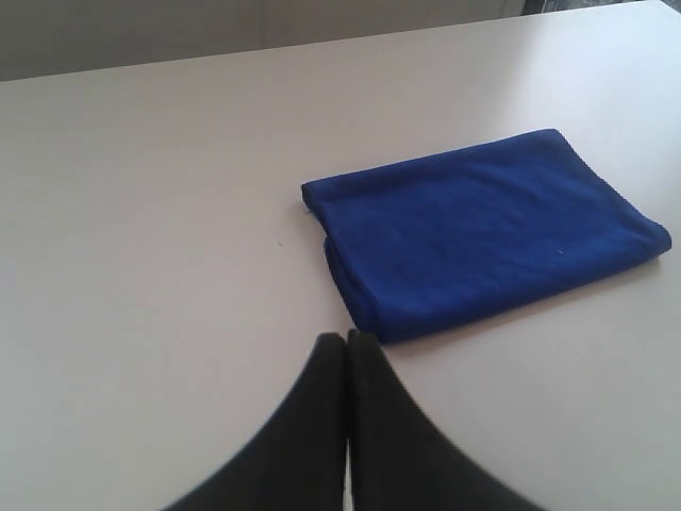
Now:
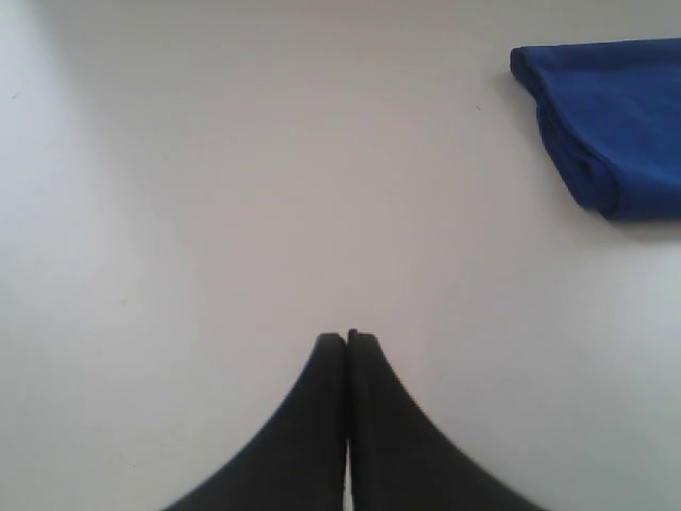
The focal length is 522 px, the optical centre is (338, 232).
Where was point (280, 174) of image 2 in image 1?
[111, 349]
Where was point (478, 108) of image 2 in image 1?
[279, 244]
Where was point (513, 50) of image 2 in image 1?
[302, 185]
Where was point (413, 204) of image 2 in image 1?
[232, 360]
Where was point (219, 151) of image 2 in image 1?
[49, 334]
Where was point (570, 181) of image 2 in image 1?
[351, 312]
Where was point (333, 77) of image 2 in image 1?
[150, 225]
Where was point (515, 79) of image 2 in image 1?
[307, 209]
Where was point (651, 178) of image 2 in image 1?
[402, 309]
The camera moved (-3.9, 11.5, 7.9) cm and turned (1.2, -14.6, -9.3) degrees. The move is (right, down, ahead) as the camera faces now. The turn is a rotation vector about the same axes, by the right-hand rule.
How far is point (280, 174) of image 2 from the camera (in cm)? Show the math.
In image 1: (111, 349)
Lens distortion: small
Corrected for the turn = (111, 349) rotated by (-1.2, 14.6, 9.3) degrees = (240, 326)
Disparity in y = 326 - 174 = 152 px
Pixels from centre = 326 - 232 = 94 px
Depth = (focal length * move down - pixels from centre * move ahead) / disparity = (522 * 11.5 - 94 * 7.9) / 152 = (6003 - 742.6) / 152 = 5260.4 / 152 = 34.6 cm
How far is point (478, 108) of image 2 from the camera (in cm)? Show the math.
In image 1: (279, 244)
Lens distortion: small
Corrected for the turn = (279, 244) rotated by (-1.2, 14.6, 9.3) degrees = (410, 256)
Disparity in y = 256 - 108 = 148 px
Pixels from centre = 256 - 232 = 24 px
Depth = (focal length * move down - pixels from centre * move ahead) / disparity = (522 * 11.5 - 24 * 7.9) / 148 = (6003 - 189.6) / 148 = 5813.4 / 148 = 39.3 cm
